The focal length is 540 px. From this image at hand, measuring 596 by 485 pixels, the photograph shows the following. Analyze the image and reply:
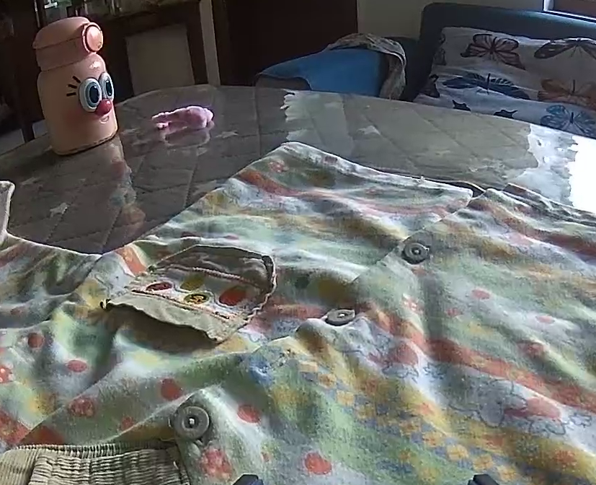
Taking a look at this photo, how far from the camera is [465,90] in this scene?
1.569 m

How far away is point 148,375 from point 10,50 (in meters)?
4.778

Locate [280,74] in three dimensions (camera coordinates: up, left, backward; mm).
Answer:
(490, 59, -1506)

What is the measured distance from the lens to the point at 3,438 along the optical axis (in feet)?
0.627

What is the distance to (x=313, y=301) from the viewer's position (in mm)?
260

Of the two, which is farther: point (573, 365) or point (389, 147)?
point (389, 147)

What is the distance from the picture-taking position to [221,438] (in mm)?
173

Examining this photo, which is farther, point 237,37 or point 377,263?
point 237,37

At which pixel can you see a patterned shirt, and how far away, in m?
(437,351), 0.219 m

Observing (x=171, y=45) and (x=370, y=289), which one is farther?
(x=171, y=45)

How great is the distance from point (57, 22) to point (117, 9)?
2679 millimetres

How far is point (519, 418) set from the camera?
17.6 centimetres

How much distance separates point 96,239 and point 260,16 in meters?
2.652

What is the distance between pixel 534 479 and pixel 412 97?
1.737 meters

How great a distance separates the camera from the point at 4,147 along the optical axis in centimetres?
357.7

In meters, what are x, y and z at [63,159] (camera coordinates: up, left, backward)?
(0.102, 0.263, -0.558)

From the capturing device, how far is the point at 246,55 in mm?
2800

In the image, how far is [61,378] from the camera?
0.223 m
